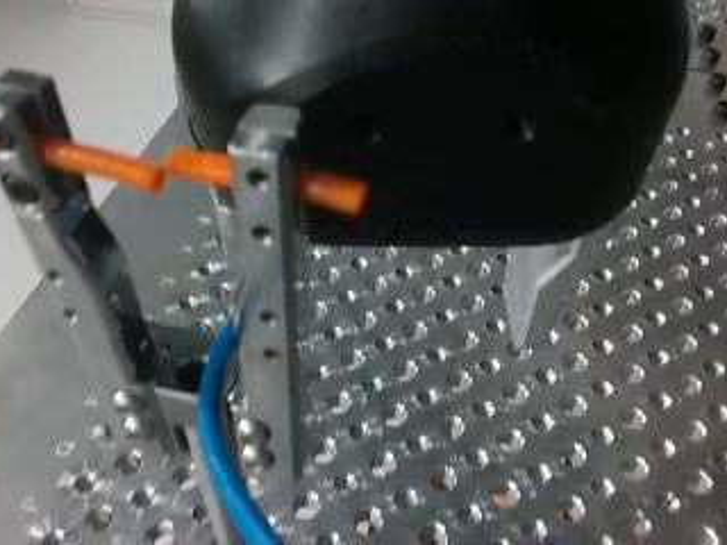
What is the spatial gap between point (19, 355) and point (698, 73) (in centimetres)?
38.4

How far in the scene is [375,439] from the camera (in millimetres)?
231

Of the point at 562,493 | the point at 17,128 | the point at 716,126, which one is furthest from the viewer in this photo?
the point at 716,126

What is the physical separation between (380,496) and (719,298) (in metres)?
0.159

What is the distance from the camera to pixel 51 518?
210 mm

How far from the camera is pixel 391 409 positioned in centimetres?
23.9

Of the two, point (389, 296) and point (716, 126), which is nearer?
point (389, 296)

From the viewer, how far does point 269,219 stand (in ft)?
0.218

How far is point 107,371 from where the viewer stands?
94mm

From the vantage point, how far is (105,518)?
0.689 ft

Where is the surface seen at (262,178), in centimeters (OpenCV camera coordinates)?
(-1.0, -0.9, 6.5)

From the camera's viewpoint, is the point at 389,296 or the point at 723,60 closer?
the point at 389,296

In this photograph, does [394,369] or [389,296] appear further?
[389,296]

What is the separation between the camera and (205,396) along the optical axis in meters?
0.092

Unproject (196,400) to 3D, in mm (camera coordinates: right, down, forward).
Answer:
(-23, 18, 94)

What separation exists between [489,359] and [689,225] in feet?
0.407

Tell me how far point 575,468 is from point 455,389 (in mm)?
47

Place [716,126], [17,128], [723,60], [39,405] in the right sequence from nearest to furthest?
[17,128]
[39,405]
[716,126]
[723,60]

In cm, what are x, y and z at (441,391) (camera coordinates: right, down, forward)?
(2.8, 4.2, 24.4)

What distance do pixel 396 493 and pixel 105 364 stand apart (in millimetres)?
145

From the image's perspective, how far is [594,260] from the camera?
0.955ft

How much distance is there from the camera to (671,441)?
0.228 meters

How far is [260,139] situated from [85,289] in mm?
35
